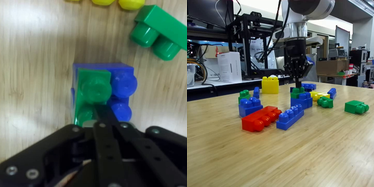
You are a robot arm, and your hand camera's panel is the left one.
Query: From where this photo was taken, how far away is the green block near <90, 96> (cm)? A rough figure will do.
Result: I'd say 17 cm.
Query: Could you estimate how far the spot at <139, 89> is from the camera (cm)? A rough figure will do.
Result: The camera is 26 cm from the spot at <139, 89>.
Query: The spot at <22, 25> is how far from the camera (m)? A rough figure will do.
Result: I'd estimate 0.21 m.
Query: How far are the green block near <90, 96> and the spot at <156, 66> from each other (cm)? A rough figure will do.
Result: Estimated: 13 cm.
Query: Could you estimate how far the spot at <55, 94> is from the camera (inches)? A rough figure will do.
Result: The camera is 10 in from the spot at <55, 94>.
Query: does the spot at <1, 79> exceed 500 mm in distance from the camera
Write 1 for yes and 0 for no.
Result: 0
